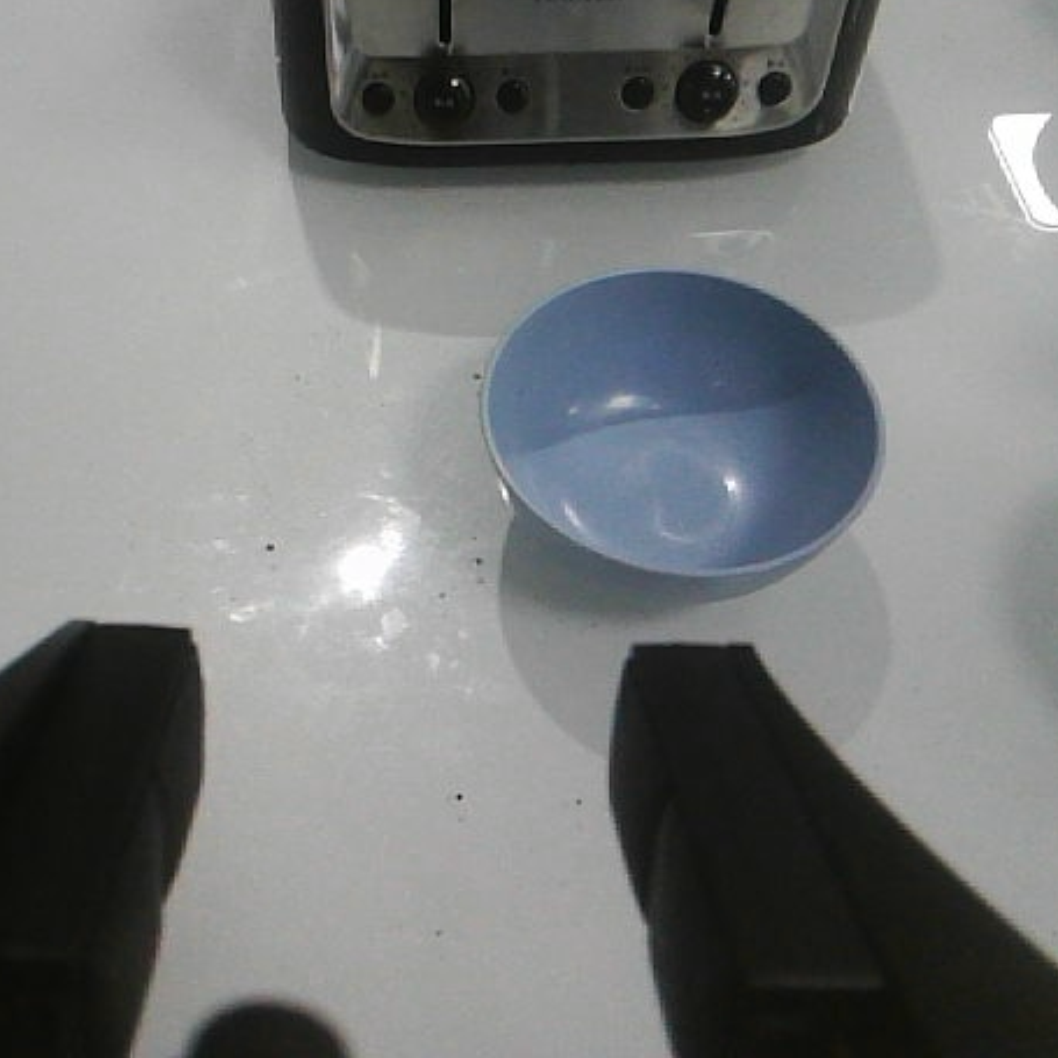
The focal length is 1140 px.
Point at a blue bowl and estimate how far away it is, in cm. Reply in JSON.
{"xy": [677, 419], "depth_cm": 45.0}
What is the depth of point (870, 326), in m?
0.48
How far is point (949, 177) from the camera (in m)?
0.54
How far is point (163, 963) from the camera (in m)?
0.34
